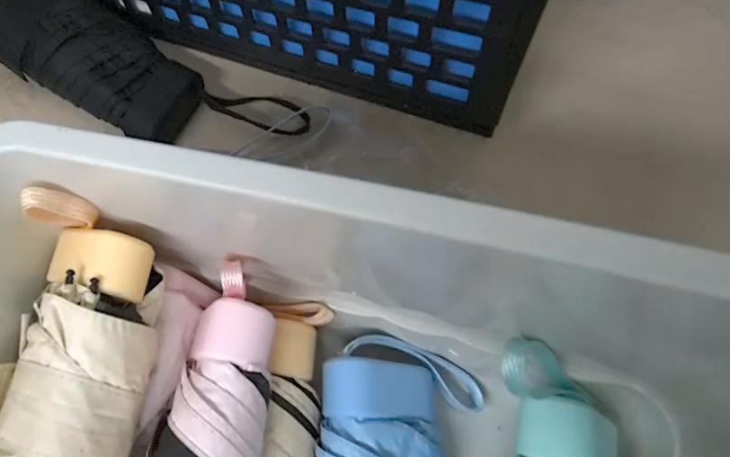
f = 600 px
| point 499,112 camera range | 336 mm |
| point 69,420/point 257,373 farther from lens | point 257,373 |
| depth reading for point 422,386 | 289 mm |
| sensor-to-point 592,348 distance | 251 mm |
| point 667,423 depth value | 273 mm |
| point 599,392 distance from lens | 274 mm |
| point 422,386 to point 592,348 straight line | 72 mm |
